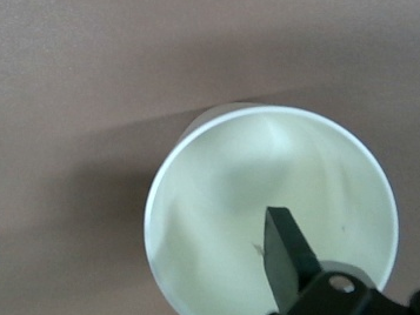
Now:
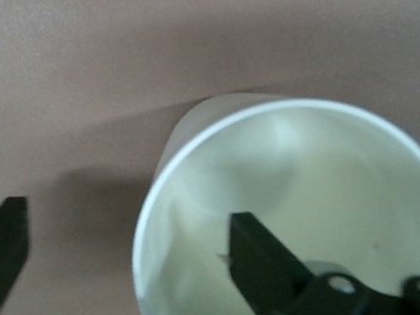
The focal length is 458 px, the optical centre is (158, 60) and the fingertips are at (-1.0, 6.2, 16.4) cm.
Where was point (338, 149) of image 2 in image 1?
[314, 153]
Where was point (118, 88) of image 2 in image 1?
[137, 97]
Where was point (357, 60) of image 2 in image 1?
[340, 75]
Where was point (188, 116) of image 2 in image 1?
[197, 121]
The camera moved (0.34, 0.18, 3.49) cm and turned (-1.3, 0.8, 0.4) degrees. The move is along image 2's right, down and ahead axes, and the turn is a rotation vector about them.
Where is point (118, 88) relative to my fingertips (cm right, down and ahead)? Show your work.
Match in image 1: (137, 97)
Lens distortion: small
Corrected for the turn = (137, 97) rotated by (1.3, -0.8, -0.4) degrees = (131, 87)
Shift in x = 131 − 118 = 13 px
Pixels from centre = 131 − 158 = -27 px
Depth = (focal length × move right − pixels from centre × move ahead) / shift = (458 × 0.34 − (-27) × 3.49) / 13 = (155.72 − (-94.23)) / 13 = 249.95 / 13 = 19.2 cm
Right of the camera = (x − centre x) × depth / focal length = (118 − 158) × 19.2 / 458 = -1.7 cm
Down from the camera = (y − centre y) × depth / focal length = (88 − 60) × 19.2 / 458 = 1.2 cm
From the fingertips = (right, down, depth) − fingertips = (-1.7, 1.2, 19.2) − (-1.0, 6.2, 16.4) = (-0.7, -5.0, 2.8) cm
If I closed now, would that point be between the fingertips? no
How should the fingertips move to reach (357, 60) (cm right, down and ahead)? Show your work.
Match in image 1: (340, 75)
Lens distortion: small
Corrected for the turn = (340, 75) rotated by (1.3, -0.8, -0.4) degrees = (333, 63)
Shift in x = 333 − 357 = -24 px
Pixels from centre = 333 − 158 = 175 px
Depth = (focal length × move right − pixels from centre × move ahead) / shift = (458 × 0.34 − 175 × 3.49) / (-24) = (155.72 − 610.75) / (-24) = -455.03 / (-24) = 19.0 cm
Right of the camera = (x − centre x) × depth / focal length = (357 − 158) × 19.0 / 458 = 8.3 cm
Down from the camera = (y − centre y) × depth / focal length = (60 − 60) × 19.0 / 458 = 0.0 cm
From the fingertips = (right, down, depth) − fingertips = (8.3, 0.0, 19.0) − (-1.0, 6.2, 16.4) = (9.3, -6.2, 2.6) cm
If I closed now, would that point be between the fingertips? no
